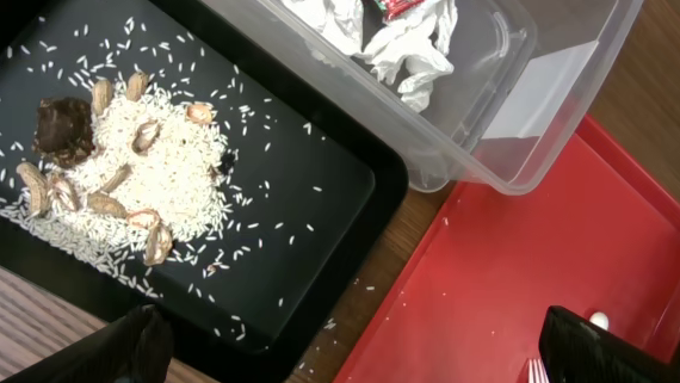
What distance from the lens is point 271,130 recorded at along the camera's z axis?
285 mm

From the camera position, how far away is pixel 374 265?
30.9 cm

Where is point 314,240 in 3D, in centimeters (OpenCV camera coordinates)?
(-1.9, 3.7, 29.4)

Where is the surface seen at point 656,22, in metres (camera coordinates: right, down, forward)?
(0.326, -0.174, 0.380)

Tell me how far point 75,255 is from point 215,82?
0.480 feet

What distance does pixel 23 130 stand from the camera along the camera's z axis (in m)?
0.250

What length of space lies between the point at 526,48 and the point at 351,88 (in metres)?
0.195

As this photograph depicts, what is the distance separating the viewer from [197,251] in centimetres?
27.4

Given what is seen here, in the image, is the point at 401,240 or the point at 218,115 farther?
the point at 401,240

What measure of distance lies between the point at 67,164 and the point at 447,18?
27.6cm

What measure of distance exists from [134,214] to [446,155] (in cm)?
20.6

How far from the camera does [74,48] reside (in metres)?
0.256

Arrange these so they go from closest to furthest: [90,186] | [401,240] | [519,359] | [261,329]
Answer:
1. [90,186]
2. [261,329]
3. [401,240]
4. [519,359]

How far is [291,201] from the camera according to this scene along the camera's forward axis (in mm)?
290

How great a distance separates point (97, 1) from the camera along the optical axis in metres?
0.259

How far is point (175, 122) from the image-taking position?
0.268 m

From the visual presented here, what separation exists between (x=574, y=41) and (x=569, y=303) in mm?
236

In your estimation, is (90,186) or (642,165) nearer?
(90,186)

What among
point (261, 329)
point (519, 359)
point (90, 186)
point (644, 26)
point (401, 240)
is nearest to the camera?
point (90, 186)

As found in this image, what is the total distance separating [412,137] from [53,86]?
0.758ft

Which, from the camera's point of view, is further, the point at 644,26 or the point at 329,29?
the point at 644,26

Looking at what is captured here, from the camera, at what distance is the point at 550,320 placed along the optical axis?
89 mm

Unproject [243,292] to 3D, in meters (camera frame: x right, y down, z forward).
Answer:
(-0.069, 0.073, 0.283)
